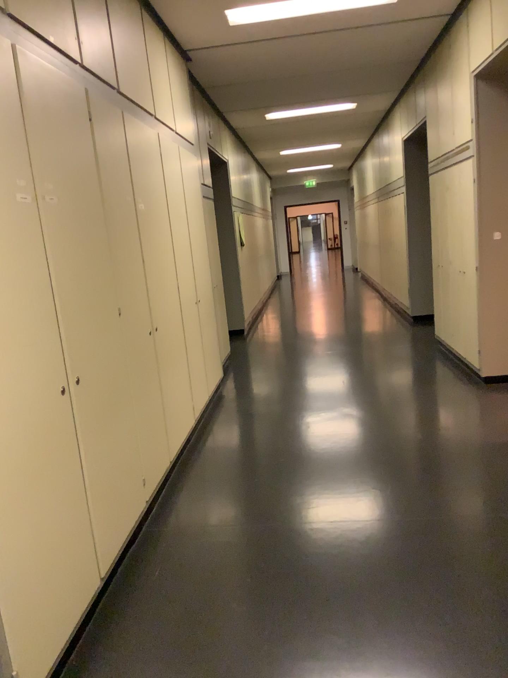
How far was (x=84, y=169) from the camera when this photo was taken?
2414 millimetres

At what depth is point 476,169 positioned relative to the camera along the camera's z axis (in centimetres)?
424

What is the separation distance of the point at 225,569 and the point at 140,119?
8.31 feet

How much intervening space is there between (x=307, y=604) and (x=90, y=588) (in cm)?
84

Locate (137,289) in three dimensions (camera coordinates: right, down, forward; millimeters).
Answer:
(-612, -227, 2973)

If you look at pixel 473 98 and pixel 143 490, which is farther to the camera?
pixel 473 98

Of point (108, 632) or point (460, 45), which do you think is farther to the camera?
point (460, 45)

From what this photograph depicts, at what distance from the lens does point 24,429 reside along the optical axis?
5.72 feet

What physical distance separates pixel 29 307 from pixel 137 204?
145cm

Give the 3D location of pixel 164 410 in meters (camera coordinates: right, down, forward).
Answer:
(-0.53, 0.47, 3.34)

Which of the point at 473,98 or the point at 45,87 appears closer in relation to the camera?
the point at 45,87

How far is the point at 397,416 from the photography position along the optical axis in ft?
13.4

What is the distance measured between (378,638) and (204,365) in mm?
3004

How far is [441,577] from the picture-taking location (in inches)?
88.1

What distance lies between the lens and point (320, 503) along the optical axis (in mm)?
2941

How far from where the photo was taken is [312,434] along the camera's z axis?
3.91m

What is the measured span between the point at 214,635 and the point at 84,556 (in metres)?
0.56

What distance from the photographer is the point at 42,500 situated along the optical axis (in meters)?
1.81

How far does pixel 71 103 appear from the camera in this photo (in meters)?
2.33

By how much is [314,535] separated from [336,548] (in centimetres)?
15

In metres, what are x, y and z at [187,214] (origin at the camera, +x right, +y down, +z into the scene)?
(-0.52, -0.93, 4.47)

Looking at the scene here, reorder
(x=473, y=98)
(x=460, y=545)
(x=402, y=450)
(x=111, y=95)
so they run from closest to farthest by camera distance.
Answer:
1. (x=460, y=545)
2. (x=111, y=95)
3. (x=402, y=450)
4. (x=473, y=98)

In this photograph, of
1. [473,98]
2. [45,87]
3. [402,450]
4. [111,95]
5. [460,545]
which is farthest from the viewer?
[473,98]
